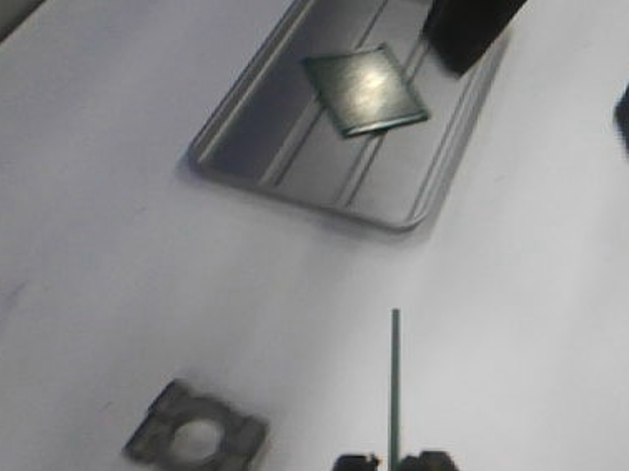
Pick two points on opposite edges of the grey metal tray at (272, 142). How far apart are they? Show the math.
Physical size ≈ 15.2 cm
Edges: (254, 56), (465, 142)
Size in the image = sqrt((465 - 254)^2 + (142 - 56)^2) = 228 px
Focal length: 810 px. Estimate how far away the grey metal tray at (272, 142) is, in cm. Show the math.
Distance from the camera = focal length * physical size / size in the image = 810 * 15.2 / 228 = 54.0 cm
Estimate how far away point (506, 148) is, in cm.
51.6
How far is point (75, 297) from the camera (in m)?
0.420
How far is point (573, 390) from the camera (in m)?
0.409
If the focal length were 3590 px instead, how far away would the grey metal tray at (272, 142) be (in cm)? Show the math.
Distance from the camera = focal length * physical size / size in the image = 3590 * 15.2 / 228 = 239.3 cm
